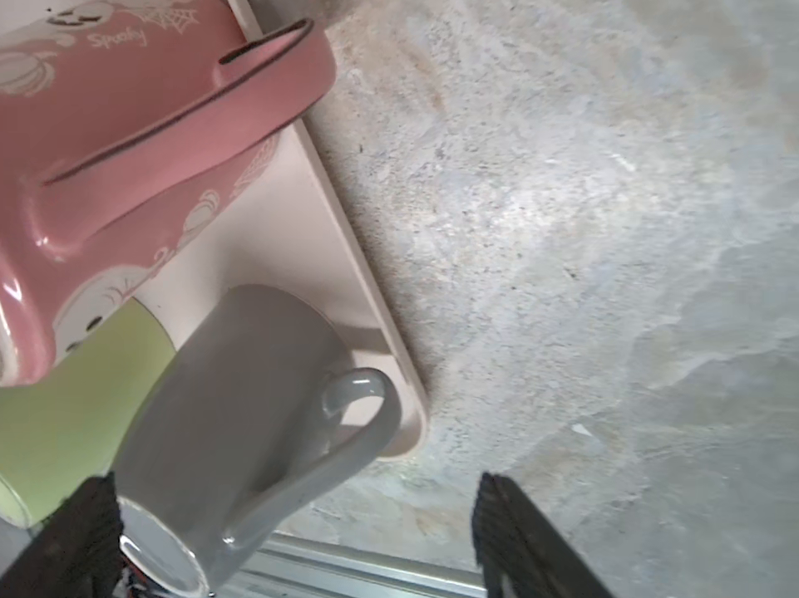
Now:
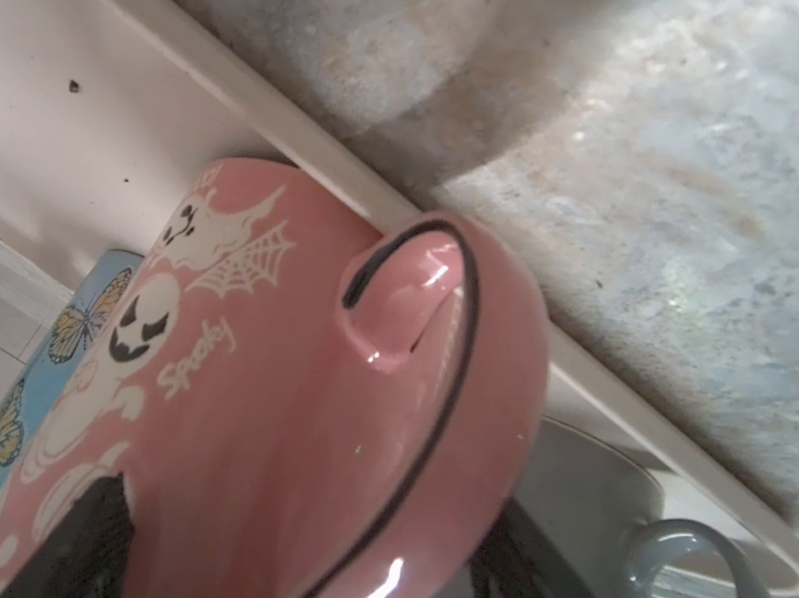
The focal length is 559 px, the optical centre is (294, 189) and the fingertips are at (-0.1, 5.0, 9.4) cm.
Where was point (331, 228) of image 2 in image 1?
[223, 30]
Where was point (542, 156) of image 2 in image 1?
[354, 34]
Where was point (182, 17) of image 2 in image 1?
out of view
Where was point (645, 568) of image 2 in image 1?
[335, 400]
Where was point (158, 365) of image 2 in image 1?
[89, 32]
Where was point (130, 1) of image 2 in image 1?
out of view
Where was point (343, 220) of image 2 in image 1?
[233, 30]
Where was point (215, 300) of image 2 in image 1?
[139, 21]
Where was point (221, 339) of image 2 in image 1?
[137, 38]
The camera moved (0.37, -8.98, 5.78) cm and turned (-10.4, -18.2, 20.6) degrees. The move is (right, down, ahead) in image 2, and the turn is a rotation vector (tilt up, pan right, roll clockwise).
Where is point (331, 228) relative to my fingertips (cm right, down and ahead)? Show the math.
Same point in image 1: (223, 30)
Lens distortion: small
Without the rotation = (223, 30) rotated by (10.4, 18.2, -20.6) degrees = (326, -78)
Shift in y = -78 − 228 = -306 px
Pixels from centre = -78 − 189 = -267 px
Depth = (focal length × move down − pixels from centre × move ahead) / shift = (559 × (-8.98) − (-267) × 5.78) / (-306) = (-5019.82 − (-1543.26)) / (-306) = -3476.56 / (-306) = 11.4 cm
Right of the camera = (x − centre x) × depth / focal length = (331 − 294) × 11.4 / 559 = 0.8 cm
Down from the camera = (y − centre y) × depth / focal length = (228 − 189) × 11.4 / 559 = 0.8 cm
From the fingertips = (right, down, depth) − fingertips = (0.8, 0.8, 11.4) − (-0.1, 5.0, 9.4) = (0.9, -4.2, 2.0) cm
Would the fingertips close on that exact spot? no
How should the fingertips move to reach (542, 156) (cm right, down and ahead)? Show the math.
Same point in image 1: (354, 34)
Lens distortion: small
Without the rotation = (354, 34) rotated by (10.4, 18.2, -20.6) degrees = (464, -146)
Shift in y = -146 − 156 = -302 px
Pixels from centre = -146 − 189 = -335 px
Depth = (focal length × move down − pixels from centre × move ahead) / shift = (559 × (-8.98) − (-335) × 5.78) / (-302) = (-5019.82 − (-1936.3)) / (-302) = -3083.52 / (-302) = 10.2 cm
Right of the camera = (x − centre x) × depth / focal length = (542 − 294) × 10.2 / 559 = 4.5 cm
Down from the camera = (y − centre y) × depth / focal length = (156 − 189) × 10.2 / 559 = -0.6 cm
From the fingertips = (right, down, depth) − fingertips = (4.5, -0.6, 10.2) − (-0.1, 5.0, 9.4) = (4.6, -5.6, 0.8) cm
Would the fingertips close on that exact spot? no
